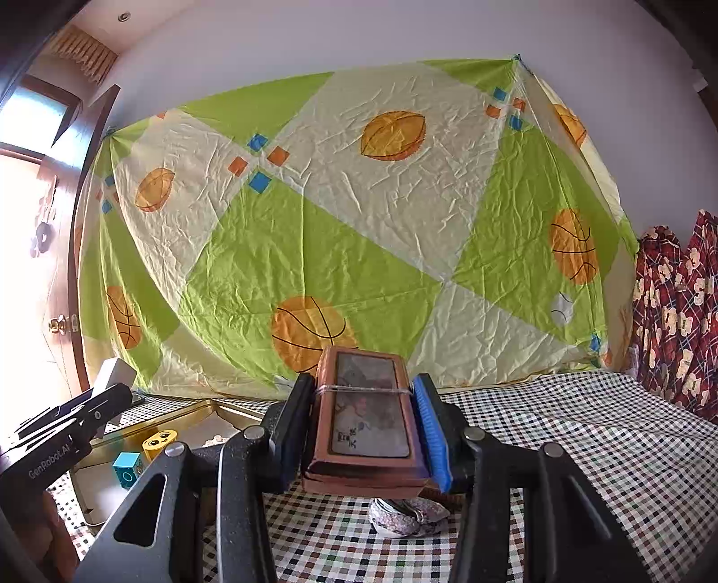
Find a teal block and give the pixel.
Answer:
[126, 467]

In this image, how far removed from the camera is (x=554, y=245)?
1.453ft

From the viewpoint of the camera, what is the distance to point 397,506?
0.18 m

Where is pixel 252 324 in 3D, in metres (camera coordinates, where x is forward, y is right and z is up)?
(0.482, -0.203, -0.029)

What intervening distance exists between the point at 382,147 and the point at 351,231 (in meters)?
0.18

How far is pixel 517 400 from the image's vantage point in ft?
1.30

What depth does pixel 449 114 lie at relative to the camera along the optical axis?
1.476ft

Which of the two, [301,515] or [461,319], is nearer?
[301,515]

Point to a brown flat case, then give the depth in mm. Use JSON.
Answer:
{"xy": [370, 415], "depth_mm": 97}

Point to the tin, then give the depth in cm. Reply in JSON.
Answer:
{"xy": [180, 415], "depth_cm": 34.3}

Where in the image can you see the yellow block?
[159,442]

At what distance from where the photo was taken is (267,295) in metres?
0.48

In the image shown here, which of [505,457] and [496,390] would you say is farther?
[496,390]

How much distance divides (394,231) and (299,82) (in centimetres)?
43.0

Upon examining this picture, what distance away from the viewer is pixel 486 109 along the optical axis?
444 millimetres

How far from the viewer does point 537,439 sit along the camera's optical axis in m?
0.27

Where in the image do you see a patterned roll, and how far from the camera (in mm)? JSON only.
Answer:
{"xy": [406, 516], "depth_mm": 170}

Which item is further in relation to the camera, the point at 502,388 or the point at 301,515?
the point at 502,388

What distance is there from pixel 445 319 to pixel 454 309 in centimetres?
2.4

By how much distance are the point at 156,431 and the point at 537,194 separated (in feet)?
2.61

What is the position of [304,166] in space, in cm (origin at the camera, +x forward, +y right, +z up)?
(46.6, -11.0, 27.1)

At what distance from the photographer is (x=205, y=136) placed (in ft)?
1.54
